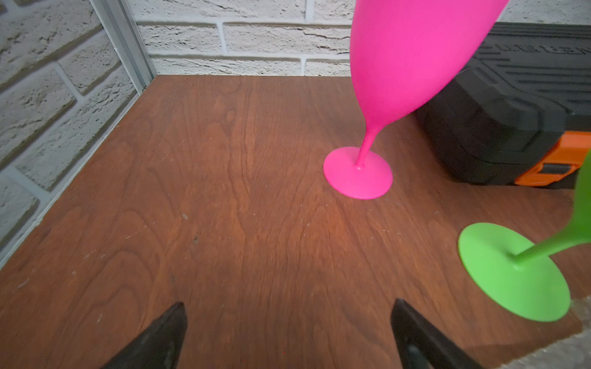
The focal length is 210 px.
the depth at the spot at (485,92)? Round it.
roughly 19 centimeters
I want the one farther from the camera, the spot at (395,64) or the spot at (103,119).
the spot at (103,119)
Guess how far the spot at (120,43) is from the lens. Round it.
roughly 35 centimeters
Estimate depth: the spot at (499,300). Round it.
roughly 15 centimeters
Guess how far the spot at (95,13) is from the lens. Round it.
roughly 31 centimeters
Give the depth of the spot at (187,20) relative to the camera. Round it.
roughly 36 centimeters
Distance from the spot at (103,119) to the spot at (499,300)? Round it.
roughly 52 centimeters
